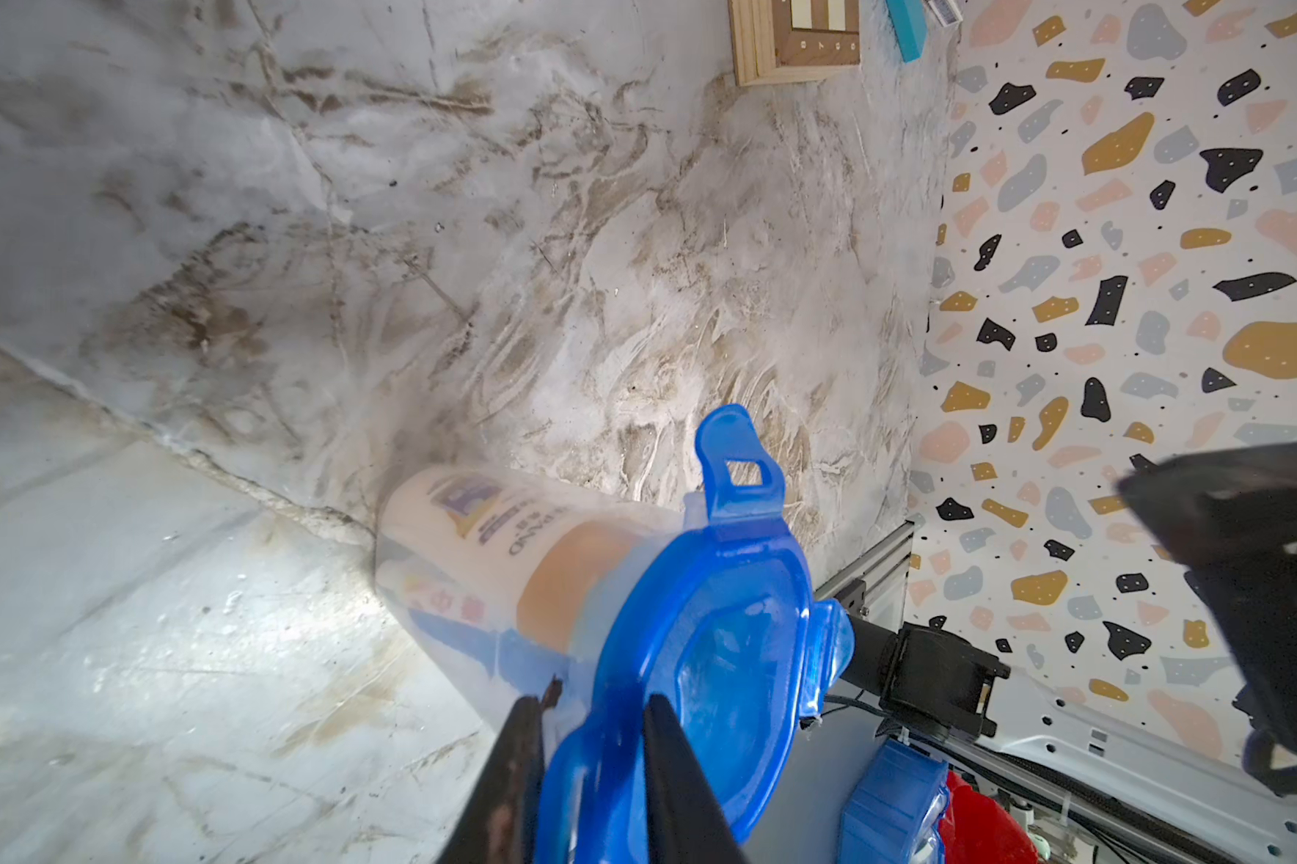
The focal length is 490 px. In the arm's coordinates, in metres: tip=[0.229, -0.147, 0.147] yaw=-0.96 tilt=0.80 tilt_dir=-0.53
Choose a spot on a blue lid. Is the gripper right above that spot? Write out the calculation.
Blue lid: at (721, 636)
Spot straight below the gripper: (599, 721)
Error right in the image ≈ 0.037 m
Error up in the image ≈ 0.004 m
Image right, in the arm's axes = (cos(yaw), sin(yaw)) = (cos(-0.96), sin(-0.96)) = (0.574, -0.819)
Image up, in the arm's axes = (-sin(yaw), cos(yaw)) = (0.819, 0.574)
Move = error right * image right + error up * image up = 0.037 * (0.574, -0.819) + 0.004 * (0.819, 0.574) = (0.025, -0.028) m
New position = tip + move = (0.229, -0.147) + (0.025, -0.028) = (0.254, -0.175) m
Length of the move = sqrt(0.025^2 + (-0.028)^2) = 0.038 m
Lined up (within 0.02 m)? 0.038 >= 0.02, so no
